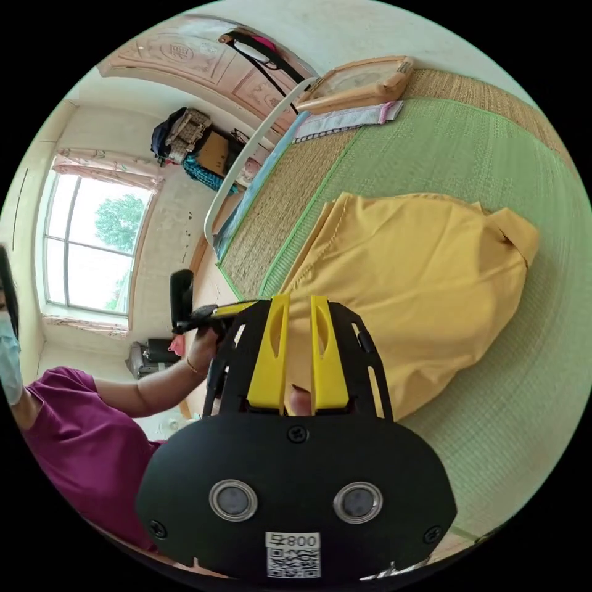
Please report the distance between the lens and the surface at [264, 354]. 0.08 metres
At what distance from the camera does the surface at [187, 404] appear? 2.71 metres
Which is further into the scene, the surface at [190, 229] or the surface at [160, 193]? The surface at [190, 229]
What's farther from the viewpoint: the surface at [367, 231] or the surface at [335, 343]? The surface at [367, 231]
How far does the surface at [168, 333] lie from the point of view of this shot? 3.10 metres
Determine the distance from the surface at [190, 229] to the surface at [168, 333]. 2.29 metres
What's the 3D distance the surface at [367, 231] to the surface at [187, 404]? 4.03 metres
